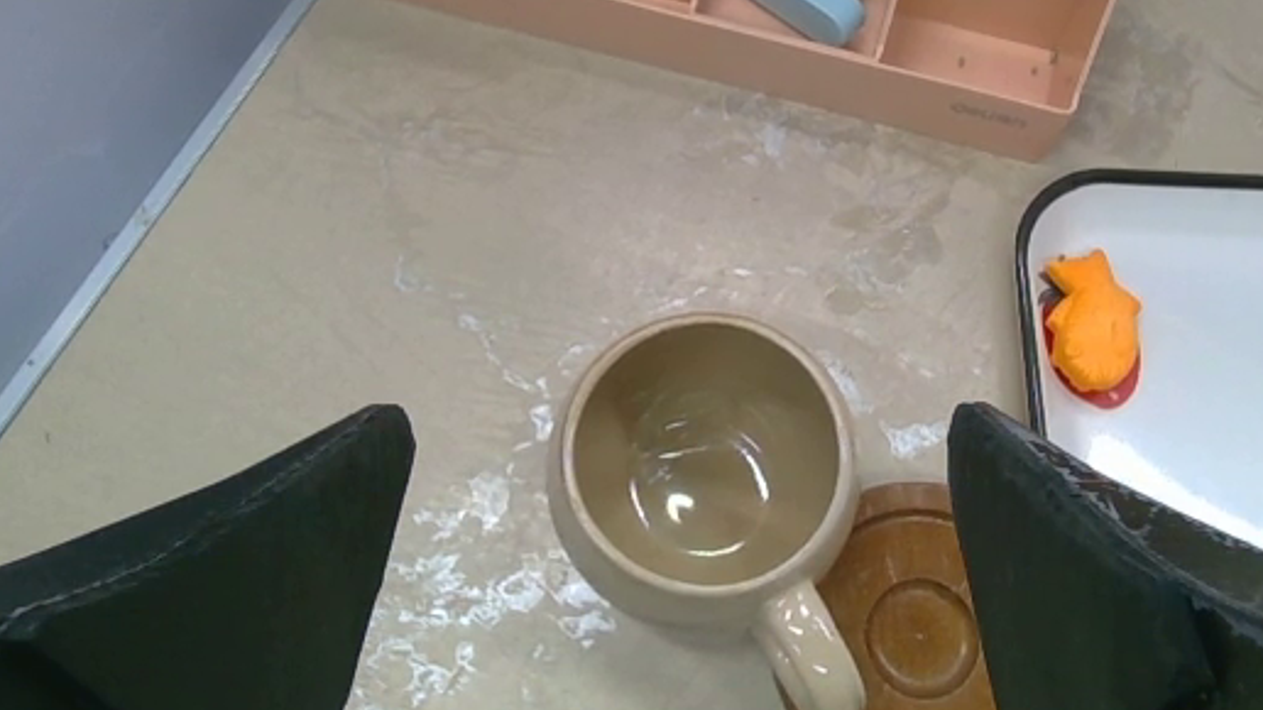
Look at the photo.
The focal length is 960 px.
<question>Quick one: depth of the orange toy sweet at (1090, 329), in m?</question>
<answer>Roughly 0.370 metres.</answer>
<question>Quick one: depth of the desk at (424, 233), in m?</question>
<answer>Roughly 0.399 metres.</answer>
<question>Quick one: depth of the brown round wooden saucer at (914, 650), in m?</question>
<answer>Roughly 0.339 metres.</answer>
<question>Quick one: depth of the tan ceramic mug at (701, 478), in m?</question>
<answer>Roughly 0.354 metres.</answer>
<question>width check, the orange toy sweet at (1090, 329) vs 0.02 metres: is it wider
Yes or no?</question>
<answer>Yes.</answer>
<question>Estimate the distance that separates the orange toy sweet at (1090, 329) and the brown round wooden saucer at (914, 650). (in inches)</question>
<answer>roughly 5.5 inches</answer>
